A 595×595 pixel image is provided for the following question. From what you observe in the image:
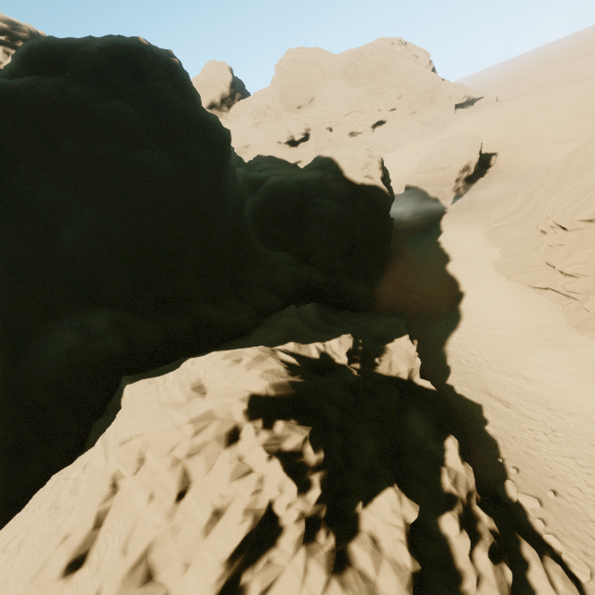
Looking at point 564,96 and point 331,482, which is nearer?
point 331,482

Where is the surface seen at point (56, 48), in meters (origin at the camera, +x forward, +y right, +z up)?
(19.91, -16.14, 16.64)

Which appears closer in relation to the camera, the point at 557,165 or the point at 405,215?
the point at 557,165

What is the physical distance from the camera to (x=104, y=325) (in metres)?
14.9

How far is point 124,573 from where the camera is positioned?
252 inches

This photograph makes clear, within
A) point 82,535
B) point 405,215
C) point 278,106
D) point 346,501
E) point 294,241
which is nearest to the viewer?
point 82,535

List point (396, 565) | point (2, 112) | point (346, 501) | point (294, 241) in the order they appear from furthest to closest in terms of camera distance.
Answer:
point (294, 241), point (2, 112), point (346, 501), point (396, 565)

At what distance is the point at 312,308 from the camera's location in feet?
66.9

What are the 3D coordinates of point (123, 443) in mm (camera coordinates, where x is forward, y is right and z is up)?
(7613, -4461, -3747)

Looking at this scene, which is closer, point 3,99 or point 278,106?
point 3,99

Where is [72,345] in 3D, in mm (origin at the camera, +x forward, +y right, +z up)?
(13836, -10442, -2227)

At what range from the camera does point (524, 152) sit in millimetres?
37344

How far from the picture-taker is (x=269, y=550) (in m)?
7.40

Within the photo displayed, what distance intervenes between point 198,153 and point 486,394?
76.1 feet

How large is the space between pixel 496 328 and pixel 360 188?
16.7 m

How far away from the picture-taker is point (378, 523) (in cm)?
891

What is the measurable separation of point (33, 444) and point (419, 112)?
6966 cm

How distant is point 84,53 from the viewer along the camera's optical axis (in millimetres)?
19344

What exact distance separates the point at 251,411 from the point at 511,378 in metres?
17.4

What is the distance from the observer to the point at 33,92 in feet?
56.1

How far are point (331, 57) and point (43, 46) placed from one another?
6239 cm

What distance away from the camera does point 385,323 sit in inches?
803

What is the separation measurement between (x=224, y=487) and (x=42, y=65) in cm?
2815
